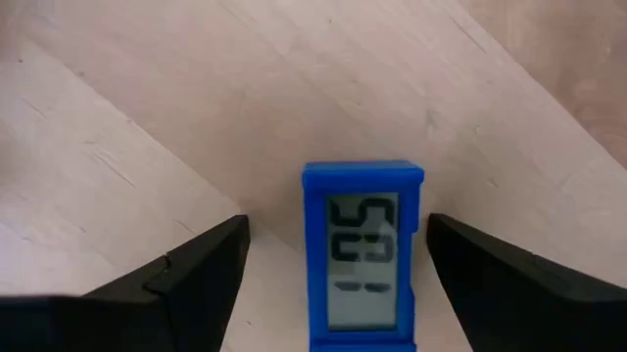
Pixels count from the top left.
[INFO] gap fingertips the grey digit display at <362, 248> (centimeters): 2.3
